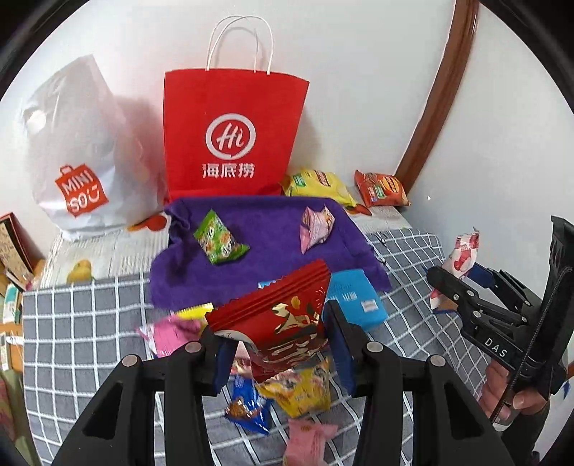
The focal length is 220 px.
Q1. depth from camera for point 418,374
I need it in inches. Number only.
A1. 2.3

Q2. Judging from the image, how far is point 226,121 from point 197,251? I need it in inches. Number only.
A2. 8.5

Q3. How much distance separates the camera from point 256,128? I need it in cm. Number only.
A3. 32.7

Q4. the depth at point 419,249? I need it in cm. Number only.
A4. 47.5

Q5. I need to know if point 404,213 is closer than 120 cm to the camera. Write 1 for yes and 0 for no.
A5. 1

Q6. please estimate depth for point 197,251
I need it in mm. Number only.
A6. 336

